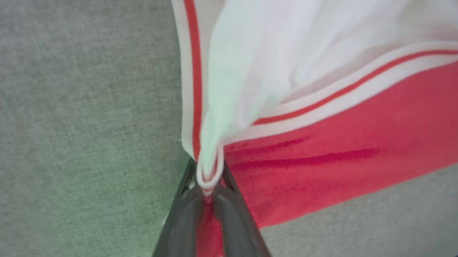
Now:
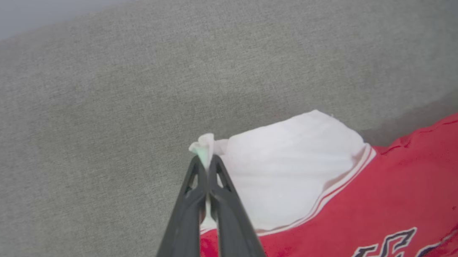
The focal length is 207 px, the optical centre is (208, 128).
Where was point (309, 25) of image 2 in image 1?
out of view
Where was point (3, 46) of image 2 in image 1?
out of view
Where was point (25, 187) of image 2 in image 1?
out of view
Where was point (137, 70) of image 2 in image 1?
out of view
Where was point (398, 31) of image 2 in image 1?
out of view
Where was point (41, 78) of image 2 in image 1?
out of view
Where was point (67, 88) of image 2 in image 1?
out of view
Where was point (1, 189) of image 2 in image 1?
out of view
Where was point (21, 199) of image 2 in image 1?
out of view
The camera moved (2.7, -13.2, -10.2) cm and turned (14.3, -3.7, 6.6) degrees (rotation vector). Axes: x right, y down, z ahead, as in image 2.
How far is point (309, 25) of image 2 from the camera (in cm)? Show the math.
Match in image 1: out of view, so can't triangulate
Depth by eye ≈ 23.8 cm
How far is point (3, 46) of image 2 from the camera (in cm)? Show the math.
Match in image 1: out of view, so can't triangulate
Depth by eye ≈ 21.9 cm
